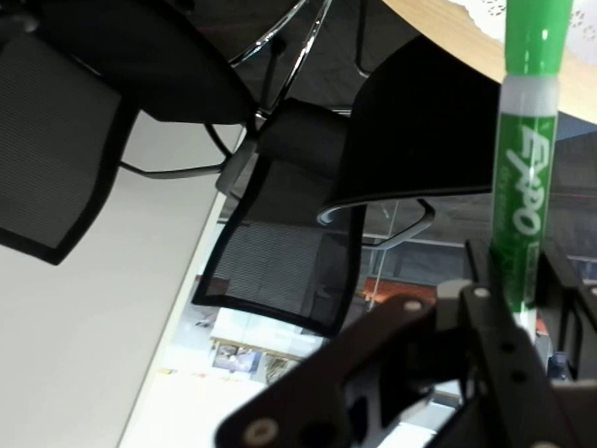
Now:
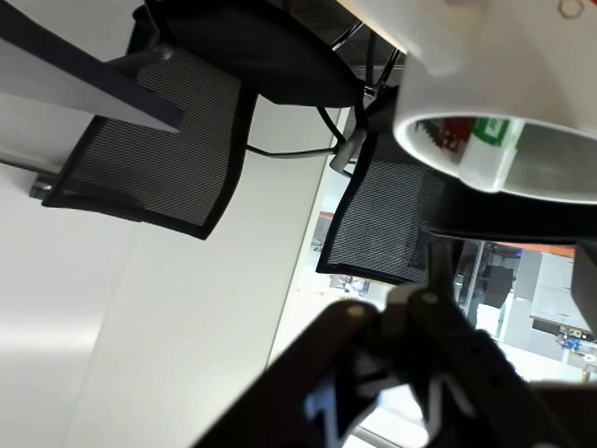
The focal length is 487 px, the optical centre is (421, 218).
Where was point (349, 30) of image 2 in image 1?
[247, 51]
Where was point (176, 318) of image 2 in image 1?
[9, 369]
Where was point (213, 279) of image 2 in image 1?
[65, 324]
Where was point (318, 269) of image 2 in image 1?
[196, 301]
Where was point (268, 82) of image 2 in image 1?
[152, 93]
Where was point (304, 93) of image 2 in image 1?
[191, 106]
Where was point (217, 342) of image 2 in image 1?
[63, 401]
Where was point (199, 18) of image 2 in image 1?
[75, 1]
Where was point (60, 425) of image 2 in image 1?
out of view
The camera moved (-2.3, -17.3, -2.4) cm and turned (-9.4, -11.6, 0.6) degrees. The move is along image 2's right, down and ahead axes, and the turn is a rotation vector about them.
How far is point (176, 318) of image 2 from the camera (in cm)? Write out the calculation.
Same point in image 1: (9, 369)
Lens distortion: small
Without the rotation = (9, 369) rotated by (9.4, 11.6, -0.6) degrees = (166, 274)
Disparity in y = 274 - 318 = -44 px
Pixels from centre = 274 - 218 = 56 px
Depth = (focal length · move down - pixels from centre · move ahead) / disparity = (487 · (-17.3) - 56 · (-2.4)) / (-44) = (-8425.1 - (-134.4)) / (-44) = -8290.7 / (-44) = 188.4 cm
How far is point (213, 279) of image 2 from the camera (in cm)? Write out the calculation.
Same point in image 1: (65, 324)
Lens distortion: small
Without the rotation = (65, 324) rotated by (9.4, 11.6, -0.6) degrees = (204, 238)
Disparity in y = 238 - 279 = -41 px
Pixels from centre = 238 - 218 = 20 px
Depth = (focal length · move down - pixels from centre · move ahead) / disparity = (487 · (-17.3) - 20 · (-2.4)) / (-41) = (-8425.1 - (-48)) / (-41) = -8377.1 / (-41) = 204.3 cm
